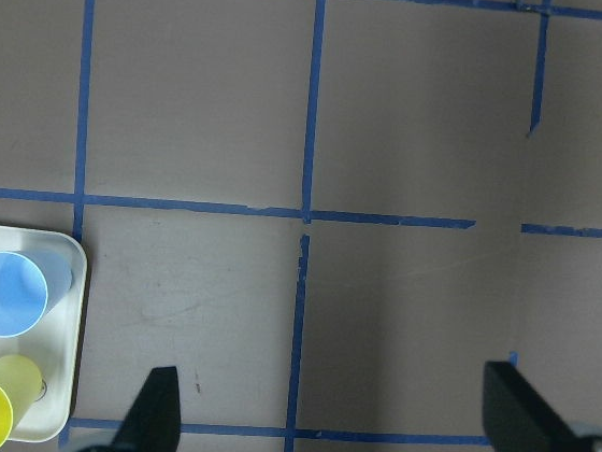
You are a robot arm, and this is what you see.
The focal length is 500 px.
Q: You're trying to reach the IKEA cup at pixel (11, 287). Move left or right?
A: left
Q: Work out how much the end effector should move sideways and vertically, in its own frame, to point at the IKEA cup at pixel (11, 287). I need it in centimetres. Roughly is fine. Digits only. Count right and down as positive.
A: [-27, 6]
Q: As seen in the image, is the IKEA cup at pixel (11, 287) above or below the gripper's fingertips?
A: above
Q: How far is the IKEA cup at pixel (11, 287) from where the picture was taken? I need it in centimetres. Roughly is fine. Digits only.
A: 47
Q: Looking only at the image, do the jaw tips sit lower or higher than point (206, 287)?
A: lower
